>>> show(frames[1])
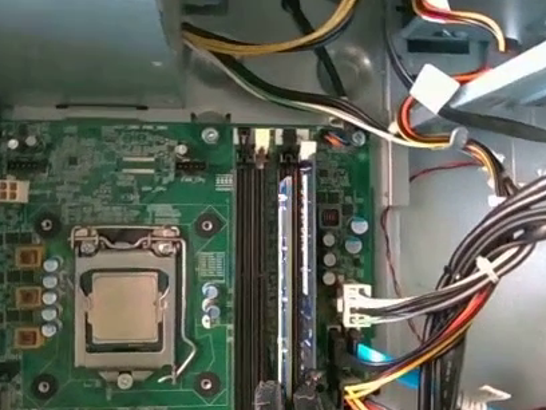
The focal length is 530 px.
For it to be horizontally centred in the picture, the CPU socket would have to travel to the right.
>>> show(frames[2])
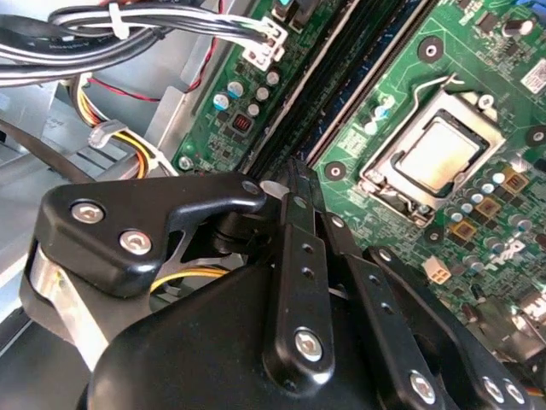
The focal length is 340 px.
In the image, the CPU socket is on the right.
